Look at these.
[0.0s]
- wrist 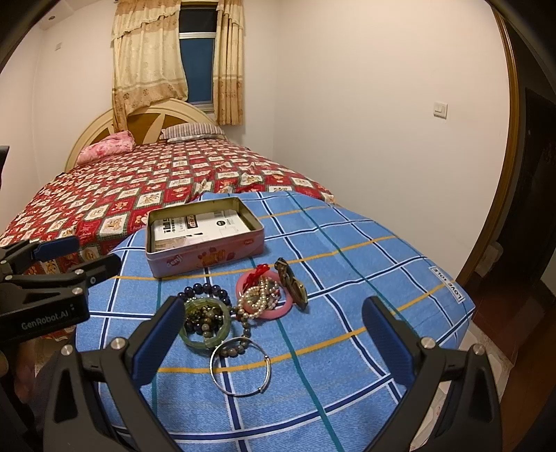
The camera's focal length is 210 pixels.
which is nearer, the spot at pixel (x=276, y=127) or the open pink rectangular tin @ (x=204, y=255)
open pink rectangular tin @ (x=204, y=255)
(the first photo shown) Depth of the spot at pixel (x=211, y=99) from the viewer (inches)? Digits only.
79.0
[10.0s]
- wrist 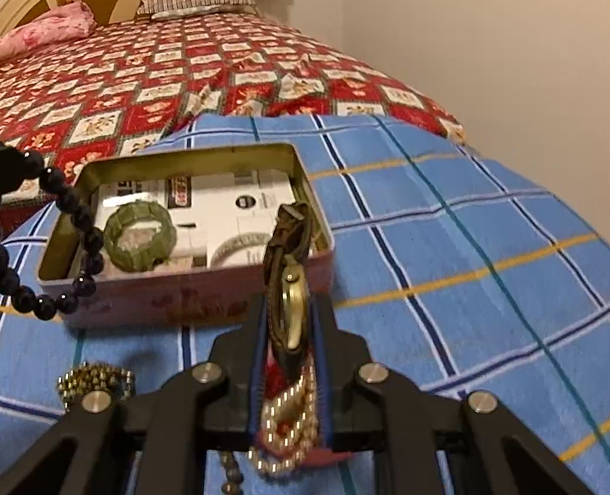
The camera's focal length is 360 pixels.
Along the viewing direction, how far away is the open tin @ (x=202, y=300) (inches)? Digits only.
8.5
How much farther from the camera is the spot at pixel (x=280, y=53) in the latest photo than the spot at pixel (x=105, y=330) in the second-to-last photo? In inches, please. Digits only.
23.5
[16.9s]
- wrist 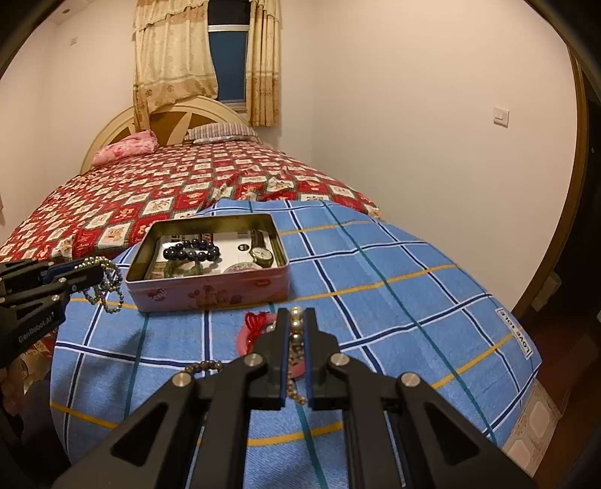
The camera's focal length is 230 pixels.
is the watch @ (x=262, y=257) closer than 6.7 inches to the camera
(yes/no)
No.
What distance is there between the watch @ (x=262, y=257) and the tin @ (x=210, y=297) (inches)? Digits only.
4.0
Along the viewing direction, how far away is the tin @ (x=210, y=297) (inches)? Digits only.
9.7
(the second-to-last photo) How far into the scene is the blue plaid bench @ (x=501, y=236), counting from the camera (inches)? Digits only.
11.2
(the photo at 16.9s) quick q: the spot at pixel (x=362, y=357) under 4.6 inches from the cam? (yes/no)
No.
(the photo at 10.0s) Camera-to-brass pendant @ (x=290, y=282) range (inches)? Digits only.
4.4
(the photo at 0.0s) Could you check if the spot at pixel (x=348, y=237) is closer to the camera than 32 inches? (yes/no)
Yes.
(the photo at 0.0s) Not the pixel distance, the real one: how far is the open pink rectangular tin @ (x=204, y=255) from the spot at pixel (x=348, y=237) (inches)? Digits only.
10.7
